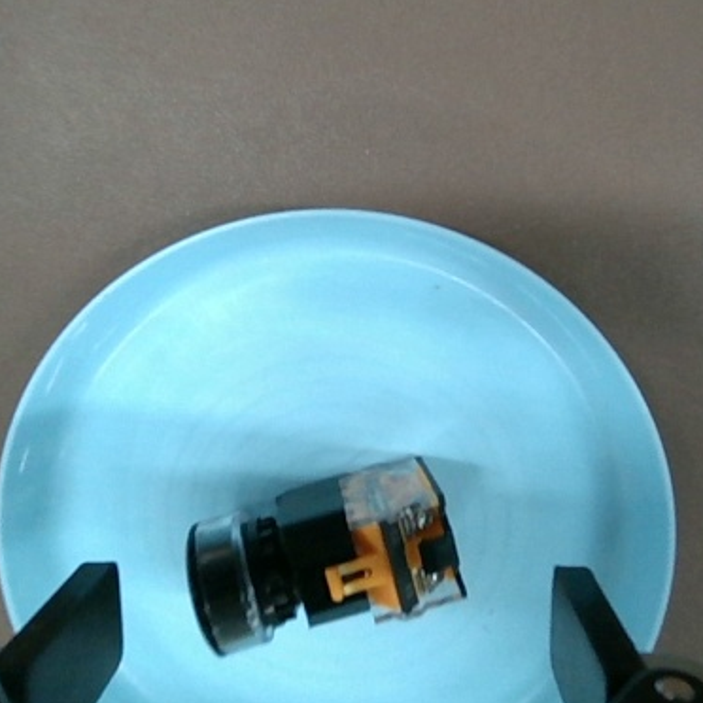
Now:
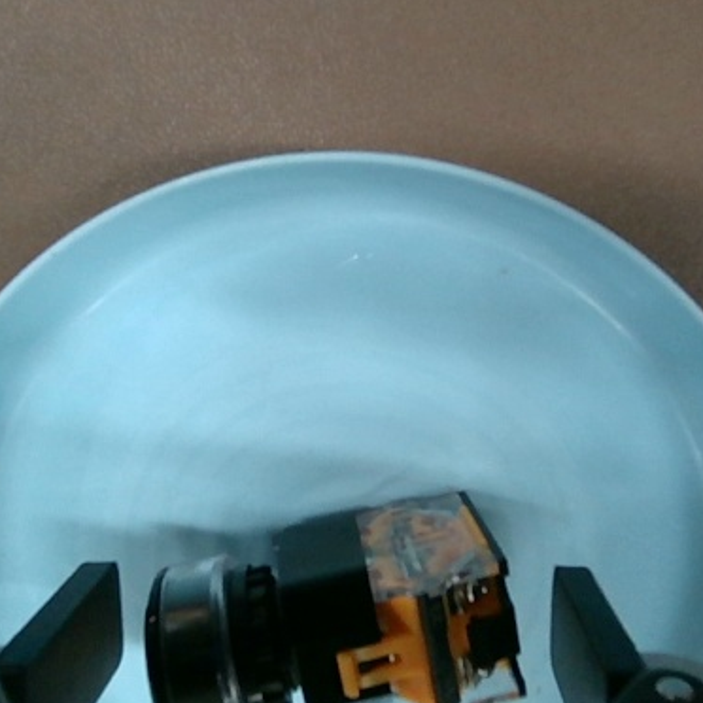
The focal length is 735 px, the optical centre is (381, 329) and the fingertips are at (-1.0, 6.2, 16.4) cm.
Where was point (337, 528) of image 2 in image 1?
[324, 486]
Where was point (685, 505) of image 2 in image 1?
[585, 457]
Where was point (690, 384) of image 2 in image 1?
[581, 365]
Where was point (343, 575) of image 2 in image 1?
[327, 515]
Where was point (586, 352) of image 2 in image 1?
[505, 346]
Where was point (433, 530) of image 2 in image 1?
[395, 482]
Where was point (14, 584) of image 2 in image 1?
[82, 530]
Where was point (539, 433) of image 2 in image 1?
[474, 409]
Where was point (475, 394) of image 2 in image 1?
[423, 382]
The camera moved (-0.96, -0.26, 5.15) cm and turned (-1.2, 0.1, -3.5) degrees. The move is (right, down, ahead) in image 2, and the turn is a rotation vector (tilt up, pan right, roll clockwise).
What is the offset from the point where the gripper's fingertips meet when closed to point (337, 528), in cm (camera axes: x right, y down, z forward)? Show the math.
Same point in image 1: (324, 486)
Lens distortion: small
Corrected for the turn = (324, 486) rotated by (1.2, -0.1, 3.5) degrees = (314, 466)
Parallax in y = 466 - 528 = -62 px
Pixels from centre = 466 - 329 = 137 px
Depth = (focal length × move down - pixels from centre × move ahead) / parallax = (735 × (-0.26) - 137 × 5.15) / (-62) = (-191.1 - 705.55) / (-62) = -896.65 / (-62) = 14.5 cm
Right of the camera = (x - centre x) × depth / focal length = (337 - 381) × 14.5 / 735 = -0.9 cm
Down from the camera = (y - centre y) × depth / focal length = (528 - 329) × 14.5 / 735 = 3.9 cm
From the fingertips = (right, down, depth) - fingertips = (-0.9, 3.9, 14.5) - (-1.0, 6.2, 16.4) = (0.1, -2.3, -1.9) cm
If I closed now, would that point be between the fingertips? no
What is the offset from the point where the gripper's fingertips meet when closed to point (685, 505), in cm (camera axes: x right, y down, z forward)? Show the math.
Same point in image 1: (585, 457)
Lens distortion: small
Corrected for the turn = (585, 457) rotated by (1.2, -0.1, 3.5) degrees = (575, 453)
Parallax in x = 575 - 685 = -110 px
Pixels from centre = 575 - 381 = 194 px
Depth = (focal length × move right - pixels from centre × move ahead) / parallax = (735 × (-0.96) - 194 × 5.15) / (-110) = (-705.6 - 999.1) / (-110) = -1704.7 / (-110) = 15.5 cm
Right of the camera = (x - centre x) × depth / focal length = (685 - 381) × 15.5 / 735 = 6.4 cm
Down from the camera = (y - centre y) × depth / focal length = (505 - 329) × 15.5 / 735 = 3.7 cm
From the fingertips = (right, down, depth) - fingertips = (6.4, 3.7, 15.5) - (-1.0, 6.2, 16.4) = (7.4, -2.5, -0.9) cm
If I closed now, would that point be between the fingertips? no
